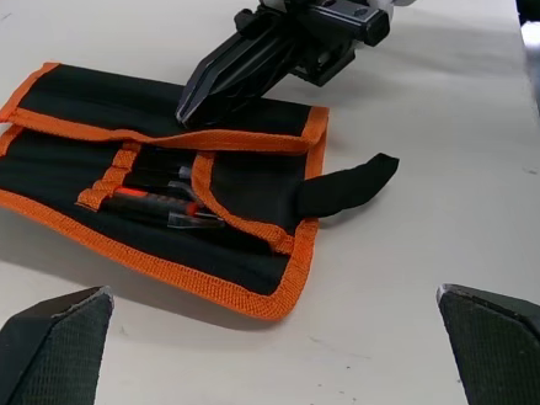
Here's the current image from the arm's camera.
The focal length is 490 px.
- What distance separates the tool roll from the camera?
- around 8.3 inches
- What's the minimum gripper opening that fits around the strap?
- around 0.7 inches
- What's the depth to the strap?
- around 8.7 inches
